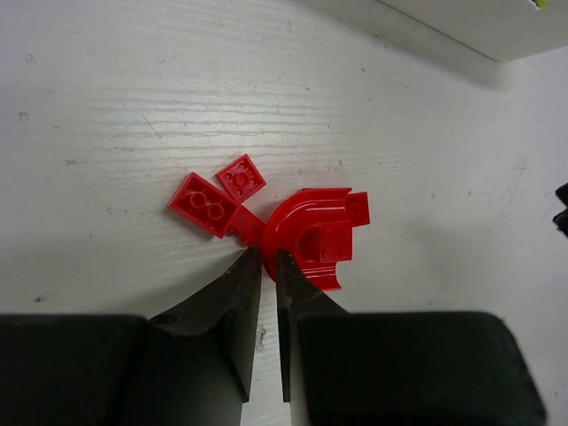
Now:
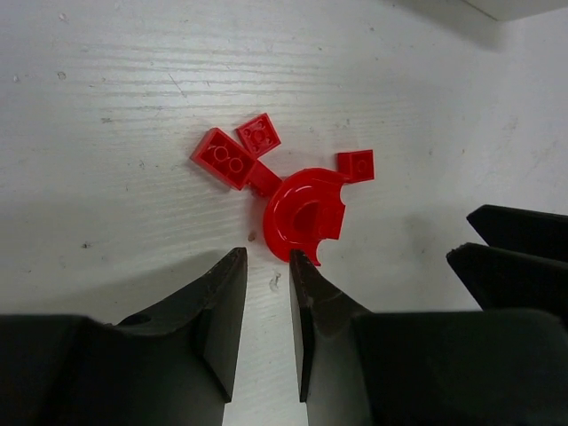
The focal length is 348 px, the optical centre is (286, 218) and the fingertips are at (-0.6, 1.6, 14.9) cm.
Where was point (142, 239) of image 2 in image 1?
[106, 291]
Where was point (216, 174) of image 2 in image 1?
[194, 221]
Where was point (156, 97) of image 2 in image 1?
[127, 138]
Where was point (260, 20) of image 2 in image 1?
[242, 61]
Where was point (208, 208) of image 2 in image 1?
[183, 256]
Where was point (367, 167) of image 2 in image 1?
[362, 211]
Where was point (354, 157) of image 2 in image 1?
[347, 200]
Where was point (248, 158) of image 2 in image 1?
[229, 203]
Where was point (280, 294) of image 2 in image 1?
[266, 353]
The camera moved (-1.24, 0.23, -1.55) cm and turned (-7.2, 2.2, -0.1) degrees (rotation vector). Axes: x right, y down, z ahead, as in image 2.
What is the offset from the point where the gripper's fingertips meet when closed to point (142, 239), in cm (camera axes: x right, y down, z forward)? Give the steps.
Match in image 1: (106, 291)
Lens distortion: small
Corrected for the turn = (106, 291) rotated by (7.2, -2.2, 0.1) degrees = (92, 247)
Shift in x = 92 - 142 = -50 px
Pixels from centre = 92 - 286 = -194 px
Depth = (focal length * move right - pixels from centre * move ahead) / shift = (348 * (-1.24) - (-194) * (-1.55)) / (-50) = (-431.52 - 300.7) / (-50) = -732.22 / (-50) = 14.6 cm
Right of the camera = (x - centre x) * depth / focal length = (142 - 286) * 14.6 / 348 = -6.0 cm
Down from the camera = (y - centre y) * depth / focal length = (239 - 218) * 14.6 / 348 = 0.9 cm
Offset = (right, down, depth) - fingertips = (-6.0, 0.9, 14.6) - (-0.6, 1.6, 14.9) = (-5.4, -0.7, -0.3) cm
Between the fingers? no
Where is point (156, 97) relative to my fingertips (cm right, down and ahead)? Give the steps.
Match in image 1: (127, 138)
Lens distortion: small
Corrected for the turn = (127, 138) rotated by (7.2, -2.2, 0.1) degrees = (104, 88)
Shift in x = 104 - 156 = -52 px
Pixels from centre = 104 - 286 = -182 px
Depth = (focal length * move right - pixels from centre * move ahead) / shift = (348 * (-1.24) - (-182) * (-1.55)) / (-52) = (-431.52 - 282.1) / (-52) = -713.62 / (-52) = 13.7 cm
Right of the camera = (x - centre x) * depth / focal length = (156 - 286) * 13.7 / 348 = -5.1 cm
Down from the camera = (y - centre y) * depth / focal length = (97 - 218) * 13.7 / 348 = -4.8 cm
Offset = (right, down, depth) - fingertips = (-5.1, -4.8, 13.7) - (-0.6, 1.6, 14.9) = (-4.5, -6.4, -1.2) cm
Between the fingers? no
